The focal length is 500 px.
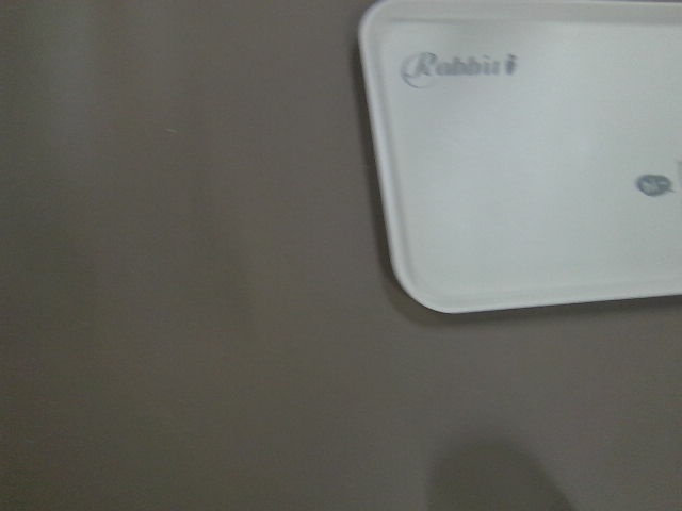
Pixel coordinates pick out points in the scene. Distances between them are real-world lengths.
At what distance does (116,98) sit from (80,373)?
17.6 cm

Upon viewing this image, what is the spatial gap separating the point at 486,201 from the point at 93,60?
0.281 meters

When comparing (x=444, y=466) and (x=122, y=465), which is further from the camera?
(x=444, y=466)

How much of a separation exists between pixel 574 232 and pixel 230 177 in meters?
0.238

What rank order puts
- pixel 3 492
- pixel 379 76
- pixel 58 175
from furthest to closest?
pixel 379 76
pixel 58 175
pixel 3 492

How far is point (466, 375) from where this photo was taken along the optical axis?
1.035 feet

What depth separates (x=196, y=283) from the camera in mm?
307

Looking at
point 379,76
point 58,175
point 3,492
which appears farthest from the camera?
point 379,76

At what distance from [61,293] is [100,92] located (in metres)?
0.134

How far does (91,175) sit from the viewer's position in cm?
31.3

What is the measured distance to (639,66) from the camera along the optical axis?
379 mm

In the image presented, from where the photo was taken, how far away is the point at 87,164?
31.4cm

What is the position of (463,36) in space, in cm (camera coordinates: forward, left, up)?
(36.5, -9.0, 16.4)

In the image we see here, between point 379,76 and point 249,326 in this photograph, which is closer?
point 249,326

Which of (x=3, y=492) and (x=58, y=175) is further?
(x=58, y=175)

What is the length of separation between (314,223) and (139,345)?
0.131 metres

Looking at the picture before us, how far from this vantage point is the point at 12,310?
0.291m

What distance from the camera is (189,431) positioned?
28.9cm

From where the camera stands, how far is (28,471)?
0.903ft

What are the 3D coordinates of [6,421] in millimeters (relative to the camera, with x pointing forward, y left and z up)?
(279, 189, -92)

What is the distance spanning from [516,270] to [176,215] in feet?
0.739

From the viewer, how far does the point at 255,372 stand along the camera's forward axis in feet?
0.985

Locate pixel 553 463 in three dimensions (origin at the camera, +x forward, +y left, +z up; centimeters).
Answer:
(31.0, -13.3, -12.9)
